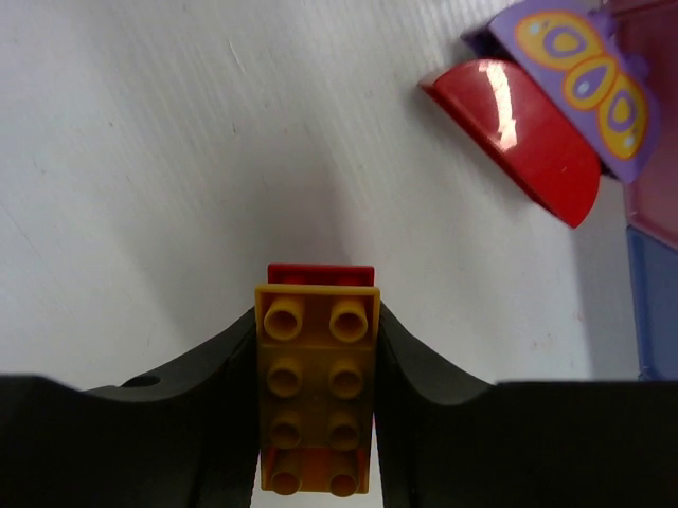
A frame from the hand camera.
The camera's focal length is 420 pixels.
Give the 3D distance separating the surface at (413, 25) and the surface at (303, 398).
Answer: 122 millimetres.
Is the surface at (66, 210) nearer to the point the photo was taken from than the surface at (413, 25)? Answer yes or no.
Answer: No.
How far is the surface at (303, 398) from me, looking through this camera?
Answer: 114 millimetres.
